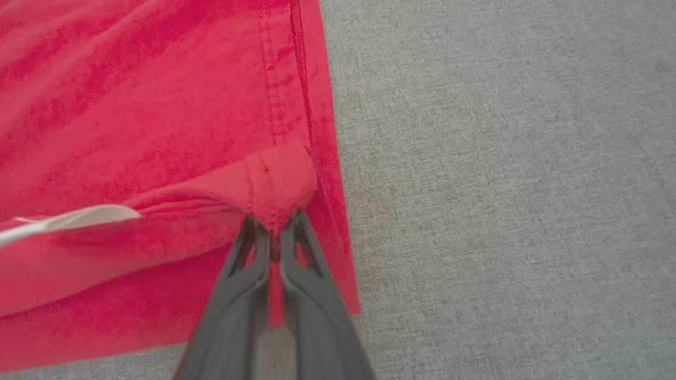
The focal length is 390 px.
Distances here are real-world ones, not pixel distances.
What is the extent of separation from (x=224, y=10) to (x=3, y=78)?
132mm

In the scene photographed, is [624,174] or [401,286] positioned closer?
[401,286]

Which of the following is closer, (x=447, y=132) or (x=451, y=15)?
(x=447, y=132)

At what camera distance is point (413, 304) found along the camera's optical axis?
0.517 ft

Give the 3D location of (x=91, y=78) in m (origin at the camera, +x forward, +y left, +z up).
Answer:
(0.188, 0.130, 0.059)

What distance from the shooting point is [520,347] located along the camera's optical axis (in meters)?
0.155

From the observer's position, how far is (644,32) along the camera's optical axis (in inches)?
8.89

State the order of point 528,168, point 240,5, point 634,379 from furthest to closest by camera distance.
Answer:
point 240,5 → point 528,168 → point 634,379

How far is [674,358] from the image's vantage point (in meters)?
0.158

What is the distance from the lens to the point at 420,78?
0.662ft

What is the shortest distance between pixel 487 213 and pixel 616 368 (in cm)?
7.1

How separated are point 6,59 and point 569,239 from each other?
300 mm

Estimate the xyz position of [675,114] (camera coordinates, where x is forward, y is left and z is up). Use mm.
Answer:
(202, -162, 37)

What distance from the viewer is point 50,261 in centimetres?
12.8

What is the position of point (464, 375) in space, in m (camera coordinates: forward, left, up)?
(0.151, -0.046, -0.068)

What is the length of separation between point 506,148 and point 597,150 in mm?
41

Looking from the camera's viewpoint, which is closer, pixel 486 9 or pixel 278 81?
pixel 278 81

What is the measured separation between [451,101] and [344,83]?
2.08 inches

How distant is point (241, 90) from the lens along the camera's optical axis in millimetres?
191

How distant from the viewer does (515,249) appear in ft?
0.551

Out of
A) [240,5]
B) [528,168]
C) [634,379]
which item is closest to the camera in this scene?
[634,379]

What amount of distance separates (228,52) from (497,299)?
171 millimetres

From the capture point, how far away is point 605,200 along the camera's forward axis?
17.9cm
